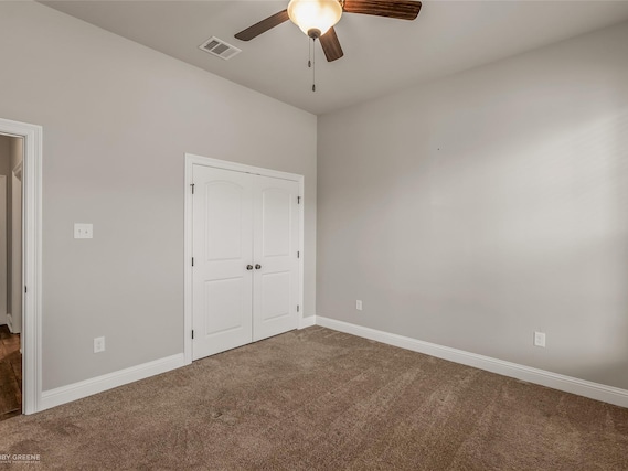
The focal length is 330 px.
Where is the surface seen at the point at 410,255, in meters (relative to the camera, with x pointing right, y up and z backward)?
(1.09, -0.23, -3.81)

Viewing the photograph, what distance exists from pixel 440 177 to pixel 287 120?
2063 millimetres

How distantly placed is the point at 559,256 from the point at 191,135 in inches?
141

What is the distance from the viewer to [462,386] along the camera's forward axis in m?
2.91

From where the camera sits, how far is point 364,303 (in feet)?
13.9

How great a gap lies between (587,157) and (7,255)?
6.81 m

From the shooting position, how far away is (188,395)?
272 cm

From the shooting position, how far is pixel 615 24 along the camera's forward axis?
2.64 meters

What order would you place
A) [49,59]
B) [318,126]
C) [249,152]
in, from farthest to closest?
1. [318,126]
2. [249,152]
3. [49,59]

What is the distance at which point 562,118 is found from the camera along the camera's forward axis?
9.38 ft

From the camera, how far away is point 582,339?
2785 mm

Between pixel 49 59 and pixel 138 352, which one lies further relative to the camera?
pixel 138 352

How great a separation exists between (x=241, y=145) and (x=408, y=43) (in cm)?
199

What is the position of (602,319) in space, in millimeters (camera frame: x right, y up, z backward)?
(2325, -678, -2702)

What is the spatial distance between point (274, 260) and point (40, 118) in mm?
2628

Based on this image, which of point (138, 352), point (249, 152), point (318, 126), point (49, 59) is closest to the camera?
point (49, 59)

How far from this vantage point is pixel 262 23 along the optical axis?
7.01 ft

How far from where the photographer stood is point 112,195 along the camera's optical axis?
9.27 feet

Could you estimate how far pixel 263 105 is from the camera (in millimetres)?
4046

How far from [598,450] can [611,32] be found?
3.05m

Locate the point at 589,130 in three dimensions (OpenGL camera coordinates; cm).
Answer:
(226, 86, -274)

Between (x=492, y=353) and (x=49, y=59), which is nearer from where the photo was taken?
(x=49, y=59)
